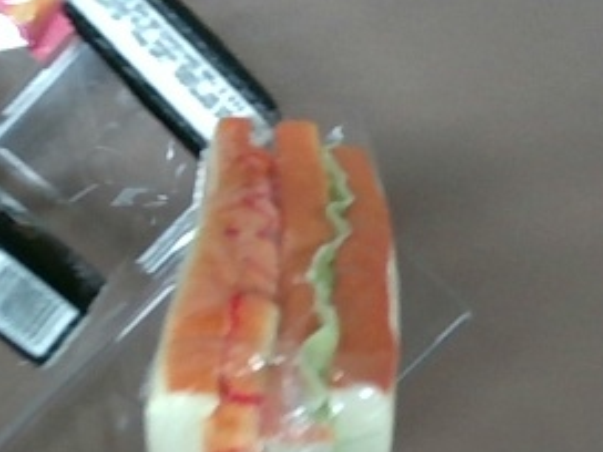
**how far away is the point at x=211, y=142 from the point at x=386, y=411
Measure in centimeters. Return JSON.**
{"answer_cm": 10.8}

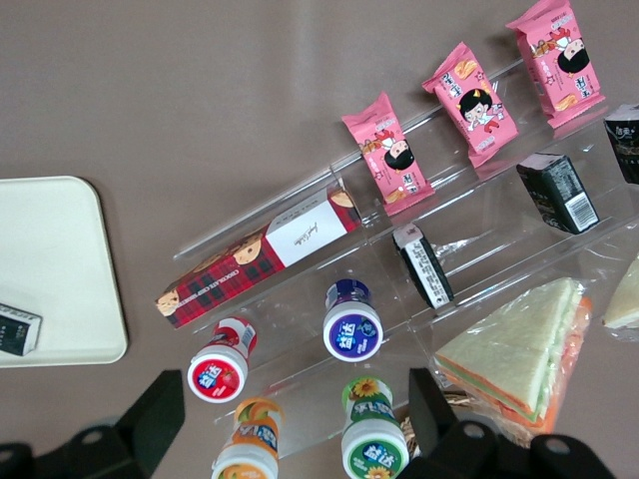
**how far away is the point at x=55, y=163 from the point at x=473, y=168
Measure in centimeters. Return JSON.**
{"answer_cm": 52.5}

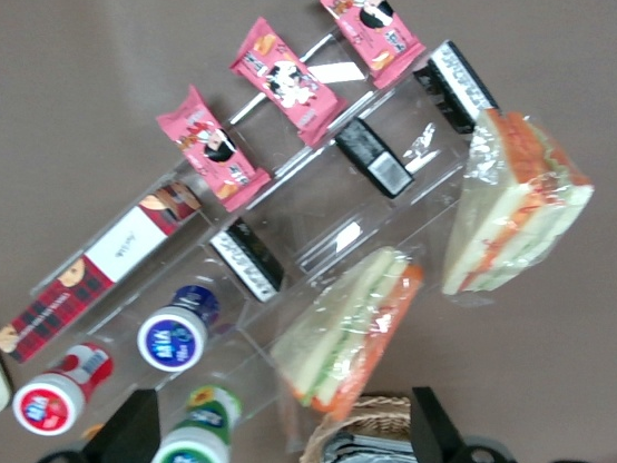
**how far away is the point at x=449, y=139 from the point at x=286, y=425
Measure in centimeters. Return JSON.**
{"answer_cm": 41.9}

